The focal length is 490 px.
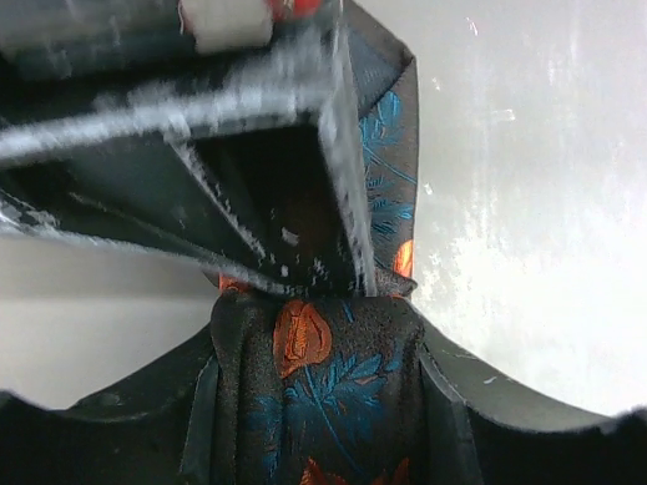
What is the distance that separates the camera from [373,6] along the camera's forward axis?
0.494 feet

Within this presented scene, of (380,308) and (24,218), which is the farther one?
(380,308)

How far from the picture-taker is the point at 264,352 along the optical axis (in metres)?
0.10

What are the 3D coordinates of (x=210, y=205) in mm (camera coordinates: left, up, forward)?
(20, 7, 85)

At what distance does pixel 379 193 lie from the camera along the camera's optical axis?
0.441 feet

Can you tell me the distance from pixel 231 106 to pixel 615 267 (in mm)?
142

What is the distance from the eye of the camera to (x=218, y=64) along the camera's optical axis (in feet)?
0.20

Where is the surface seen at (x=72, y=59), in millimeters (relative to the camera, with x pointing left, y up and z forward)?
(32, 24, 62)

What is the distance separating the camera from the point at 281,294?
105 mm

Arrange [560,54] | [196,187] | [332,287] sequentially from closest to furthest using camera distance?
[196,187], [332,287], [560,54]

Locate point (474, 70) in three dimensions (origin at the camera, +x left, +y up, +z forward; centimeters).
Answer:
(-4.7, 5.3, 15.2)

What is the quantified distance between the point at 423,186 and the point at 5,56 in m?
0.12

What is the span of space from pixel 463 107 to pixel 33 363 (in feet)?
0.53

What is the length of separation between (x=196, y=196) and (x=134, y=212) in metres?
0.01

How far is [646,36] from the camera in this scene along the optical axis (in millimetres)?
150

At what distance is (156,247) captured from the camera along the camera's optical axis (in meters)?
0.09

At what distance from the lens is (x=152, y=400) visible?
0.07 meters

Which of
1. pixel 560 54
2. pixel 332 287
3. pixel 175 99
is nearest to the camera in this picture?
pixel 175 99

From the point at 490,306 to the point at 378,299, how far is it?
6.7 centimetres

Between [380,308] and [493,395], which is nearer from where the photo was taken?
[493,395]

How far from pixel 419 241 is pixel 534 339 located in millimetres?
49

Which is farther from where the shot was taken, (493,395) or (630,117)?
(630,117)

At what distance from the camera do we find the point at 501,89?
0.15 m
